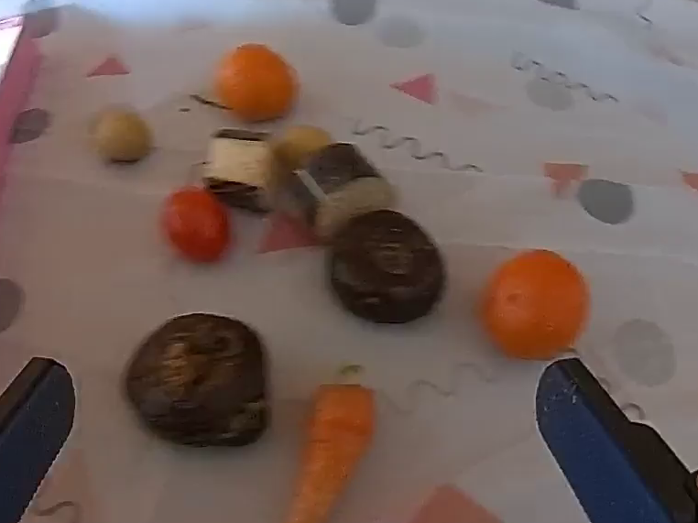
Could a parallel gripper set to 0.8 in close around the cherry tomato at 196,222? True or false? False
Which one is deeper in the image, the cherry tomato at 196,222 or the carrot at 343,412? The cherry tomato
